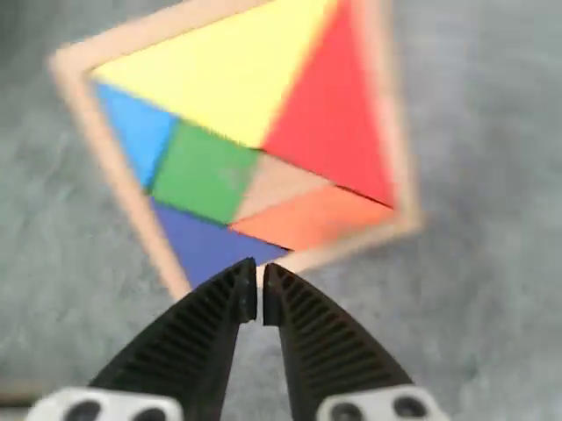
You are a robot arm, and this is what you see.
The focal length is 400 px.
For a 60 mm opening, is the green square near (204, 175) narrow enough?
Yes
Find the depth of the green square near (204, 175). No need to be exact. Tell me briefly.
170 mm, roughly.
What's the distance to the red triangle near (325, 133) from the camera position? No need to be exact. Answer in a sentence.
The depth is 166 mm.
